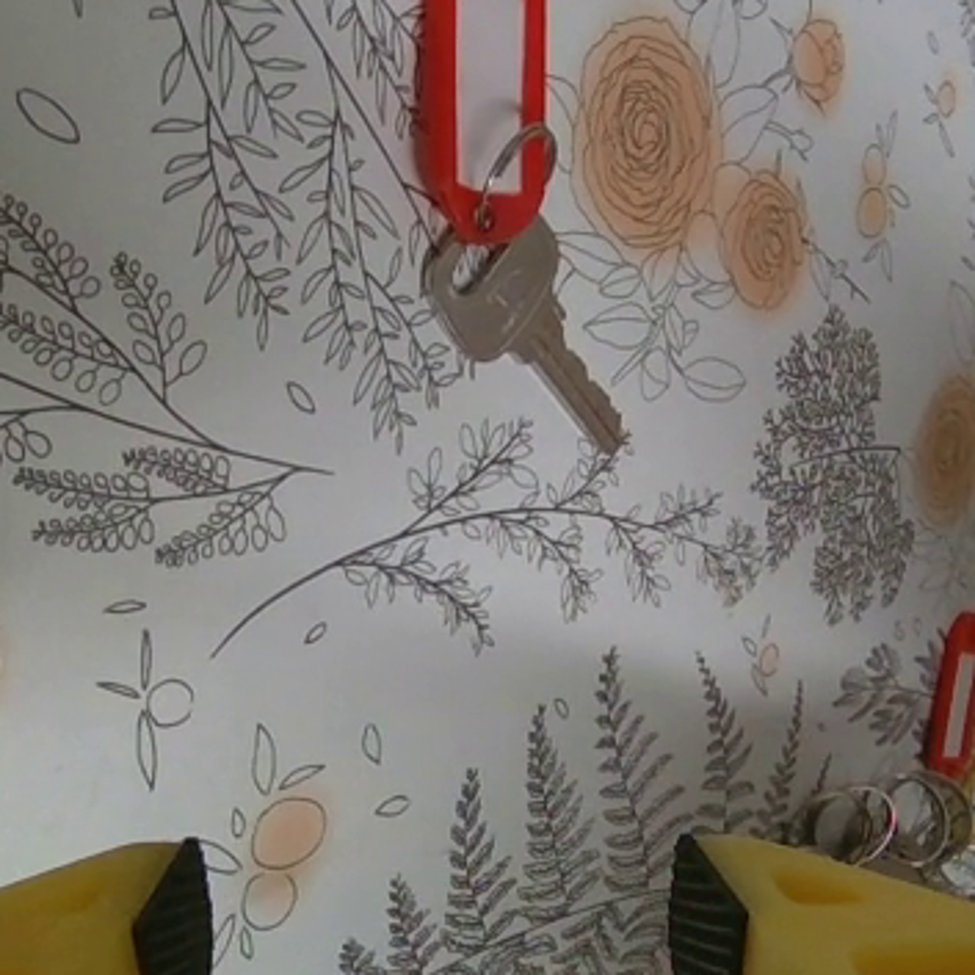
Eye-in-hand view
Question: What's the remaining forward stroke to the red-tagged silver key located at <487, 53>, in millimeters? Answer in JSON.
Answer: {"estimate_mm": 99}

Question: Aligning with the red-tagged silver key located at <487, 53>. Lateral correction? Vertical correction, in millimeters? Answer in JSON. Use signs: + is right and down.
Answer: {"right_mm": 8, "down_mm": -61}

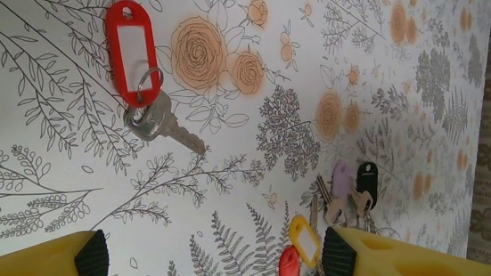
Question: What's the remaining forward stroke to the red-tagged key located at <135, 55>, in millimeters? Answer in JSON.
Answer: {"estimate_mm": 87}

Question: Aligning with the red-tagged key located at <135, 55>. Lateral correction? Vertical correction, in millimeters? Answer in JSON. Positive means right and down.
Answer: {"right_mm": -36, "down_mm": -28}

